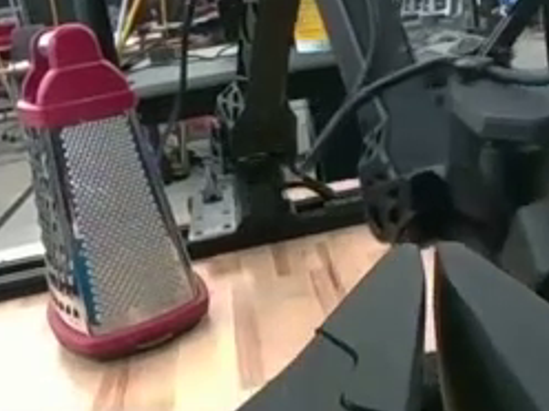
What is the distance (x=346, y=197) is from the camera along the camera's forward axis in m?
0.813

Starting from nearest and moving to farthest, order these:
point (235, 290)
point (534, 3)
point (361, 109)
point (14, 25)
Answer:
point (361, 109) < point (235, 290) < point (534, 3) < point (14, 25)

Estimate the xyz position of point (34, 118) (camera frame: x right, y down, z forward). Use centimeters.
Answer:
(-17.7, -6.7, 55.6)

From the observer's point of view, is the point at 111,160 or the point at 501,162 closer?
the point at 501,162

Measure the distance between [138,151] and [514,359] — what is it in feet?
1.732

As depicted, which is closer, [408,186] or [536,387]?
[536,387]

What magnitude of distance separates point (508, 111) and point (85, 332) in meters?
0.396

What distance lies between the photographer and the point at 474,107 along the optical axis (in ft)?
1.076

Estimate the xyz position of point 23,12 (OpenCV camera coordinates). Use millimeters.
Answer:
(-1537, -1205, 4553)

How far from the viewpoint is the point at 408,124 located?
41.5 cm

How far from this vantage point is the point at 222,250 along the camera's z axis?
77.7cm

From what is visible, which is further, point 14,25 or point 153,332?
point 14,25

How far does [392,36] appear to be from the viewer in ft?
1.448

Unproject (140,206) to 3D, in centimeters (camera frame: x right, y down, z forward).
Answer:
(-10.4, 0.0, 58.7)

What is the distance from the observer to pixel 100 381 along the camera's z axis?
56.6cm

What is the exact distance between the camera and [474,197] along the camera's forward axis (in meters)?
0.351

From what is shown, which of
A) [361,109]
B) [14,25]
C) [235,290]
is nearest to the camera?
[361,109]

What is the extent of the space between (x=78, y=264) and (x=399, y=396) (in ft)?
1.773

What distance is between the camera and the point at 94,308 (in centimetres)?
58.5

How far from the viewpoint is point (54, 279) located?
2.006ft

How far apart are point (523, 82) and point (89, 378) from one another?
396 mm

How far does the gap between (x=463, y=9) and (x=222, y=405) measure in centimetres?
418.6

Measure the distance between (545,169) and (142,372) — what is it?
355 millimetres
